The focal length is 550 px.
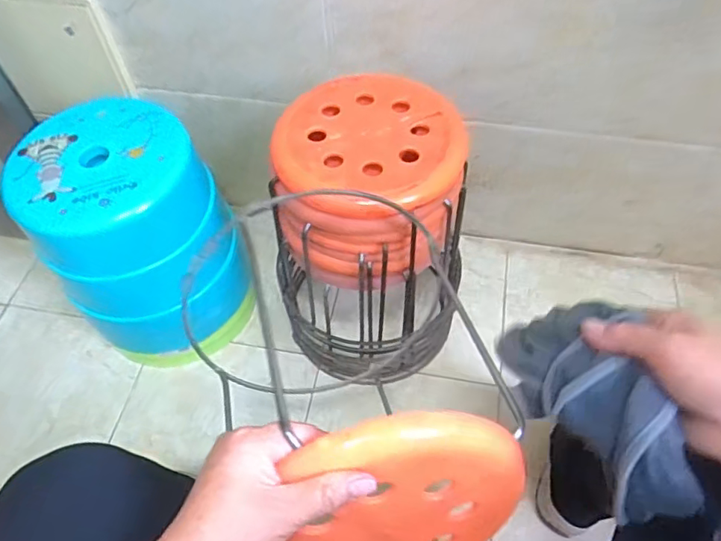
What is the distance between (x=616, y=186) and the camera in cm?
92.7

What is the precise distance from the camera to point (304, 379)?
0.92 meters

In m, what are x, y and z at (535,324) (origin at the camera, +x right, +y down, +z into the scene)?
(0.146, 0.045, 0.456)

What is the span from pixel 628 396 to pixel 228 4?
2.362 ft

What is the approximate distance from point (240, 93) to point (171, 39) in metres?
0.13

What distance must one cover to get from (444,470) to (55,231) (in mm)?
587

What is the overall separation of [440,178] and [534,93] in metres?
0.29

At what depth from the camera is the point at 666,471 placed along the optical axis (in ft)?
1.07

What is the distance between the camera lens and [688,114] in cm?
74.1

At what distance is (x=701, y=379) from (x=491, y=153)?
631 mm

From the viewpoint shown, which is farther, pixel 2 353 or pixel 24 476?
pixel 2 353

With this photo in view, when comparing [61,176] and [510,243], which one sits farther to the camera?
[510,243]

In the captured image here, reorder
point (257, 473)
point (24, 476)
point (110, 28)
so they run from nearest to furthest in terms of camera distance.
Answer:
1. point (257, 473)
2. point (24, 476)
3. point (110, 28)

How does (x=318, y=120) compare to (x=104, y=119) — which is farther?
(x=104, y=119)

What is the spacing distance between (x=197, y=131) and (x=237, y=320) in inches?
13.86

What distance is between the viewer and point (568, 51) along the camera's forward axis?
0.73 meters

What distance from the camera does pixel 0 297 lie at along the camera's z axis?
3.404ft

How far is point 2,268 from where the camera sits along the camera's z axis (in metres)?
1.06

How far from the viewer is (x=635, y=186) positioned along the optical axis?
919 mm

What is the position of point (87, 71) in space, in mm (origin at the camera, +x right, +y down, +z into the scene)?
(-445, -324, 893)

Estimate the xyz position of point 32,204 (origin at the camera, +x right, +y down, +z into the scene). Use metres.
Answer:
(-0.413, -0.083, 0.689)

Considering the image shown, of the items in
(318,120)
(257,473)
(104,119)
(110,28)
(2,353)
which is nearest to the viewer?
(257,473)

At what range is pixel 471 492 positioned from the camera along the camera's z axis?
40.3 cm
